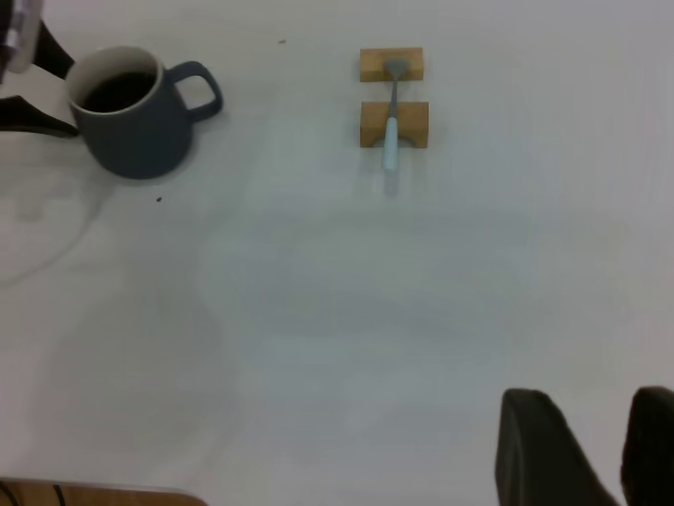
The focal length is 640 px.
> Say the depth of the spot at column 172, row 309.
0.516 m
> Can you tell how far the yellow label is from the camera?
yellow label not found
> Camera-to-spoon range?
0.527 m
